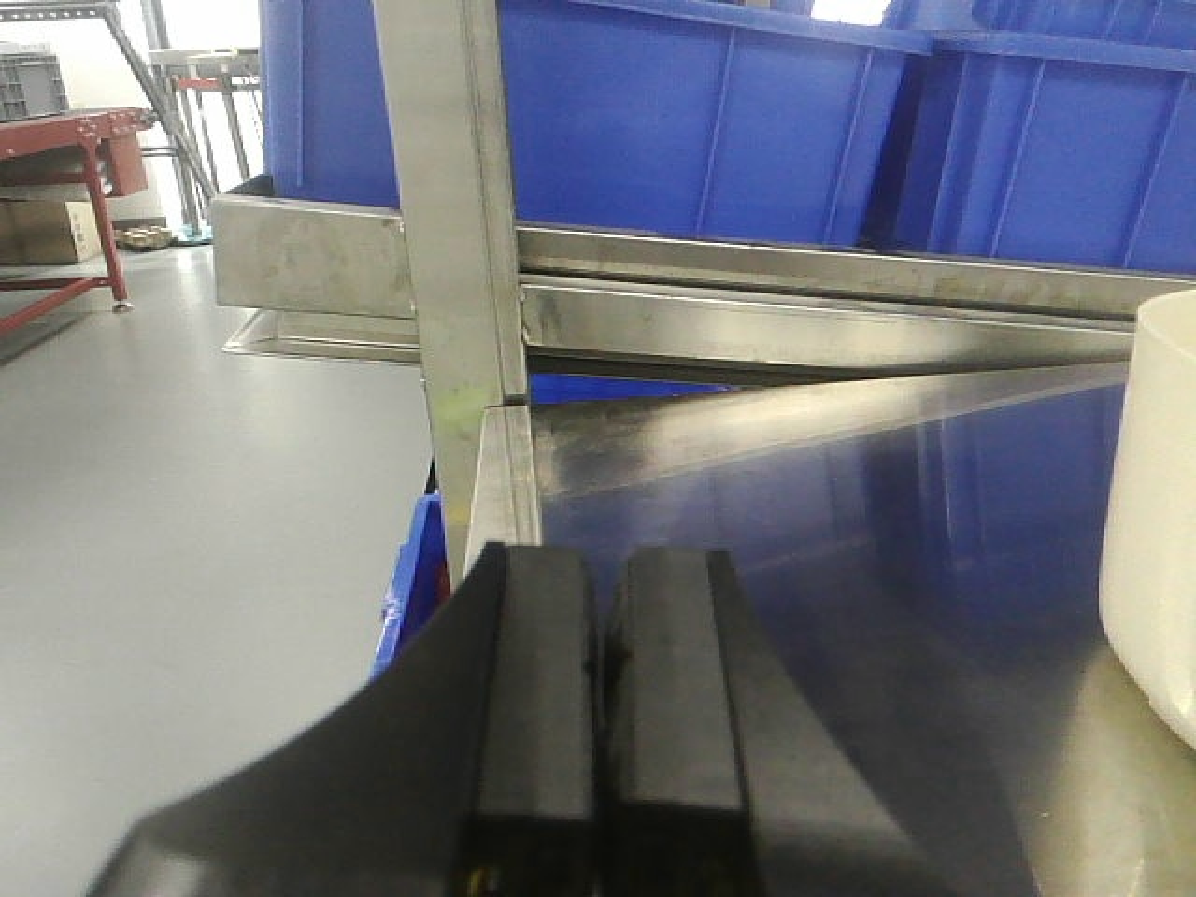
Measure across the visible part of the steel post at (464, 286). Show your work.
True size ≈ 6.2 cm
Edges: (413, 293), (518, 279)
Size in pixels = √((518 − 413)² + (293 − 279)²) = 106 px
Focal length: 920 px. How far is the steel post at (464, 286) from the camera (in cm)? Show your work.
Depth = focal length × true size ÷ size in pixels = 920 × 6.2 ÷ 106 = 53.8 cm
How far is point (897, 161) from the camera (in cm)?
69.8
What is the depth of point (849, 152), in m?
0.657
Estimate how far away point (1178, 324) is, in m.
0.302
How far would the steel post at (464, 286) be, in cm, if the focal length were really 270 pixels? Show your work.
Depth = focal length × true size ÷ size in pixels = 270 × 6.2 ÷ 106 = 15.8 cm
